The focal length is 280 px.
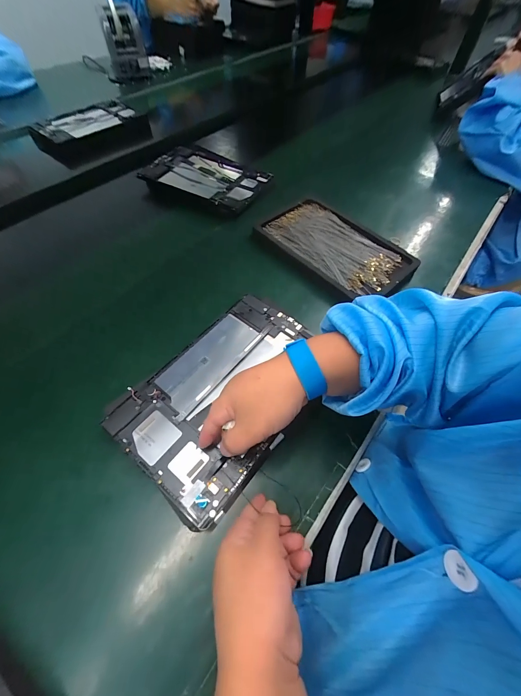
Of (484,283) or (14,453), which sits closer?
(14,453)

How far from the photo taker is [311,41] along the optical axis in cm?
124.7

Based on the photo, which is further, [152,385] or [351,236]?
[351,236]

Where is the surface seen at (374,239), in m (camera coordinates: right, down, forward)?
(0.195, -0.185, 0.482)

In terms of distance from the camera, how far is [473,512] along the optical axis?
0.601 ft

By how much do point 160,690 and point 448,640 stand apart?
211 mm

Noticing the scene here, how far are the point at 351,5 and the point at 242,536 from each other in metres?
2.448

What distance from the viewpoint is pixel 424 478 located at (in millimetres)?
220

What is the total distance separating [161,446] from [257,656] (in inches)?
6.83

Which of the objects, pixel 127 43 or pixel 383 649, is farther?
pixel 127 43

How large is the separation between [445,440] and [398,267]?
324mm

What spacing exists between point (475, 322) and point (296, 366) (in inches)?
5.73

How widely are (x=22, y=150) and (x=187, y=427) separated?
0.879m

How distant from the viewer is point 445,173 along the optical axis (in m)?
0.768

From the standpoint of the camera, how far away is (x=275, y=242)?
0.468 meters

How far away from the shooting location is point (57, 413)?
1.009ft

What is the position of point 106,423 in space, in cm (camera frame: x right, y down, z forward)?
(-15.7, 7.7, 28.8)

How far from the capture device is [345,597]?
23.1cm

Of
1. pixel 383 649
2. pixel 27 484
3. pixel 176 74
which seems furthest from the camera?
pixel 176 74

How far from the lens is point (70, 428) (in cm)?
30.7

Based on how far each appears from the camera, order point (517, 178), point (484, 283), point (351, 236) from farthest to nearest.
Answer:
point (484, 283), point (517, 178), point (351, 236)

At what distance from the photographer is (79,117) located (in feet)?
2.315

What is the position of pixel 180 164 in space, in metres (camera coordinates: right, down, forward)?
(-0.168, -0.386, 0.594)
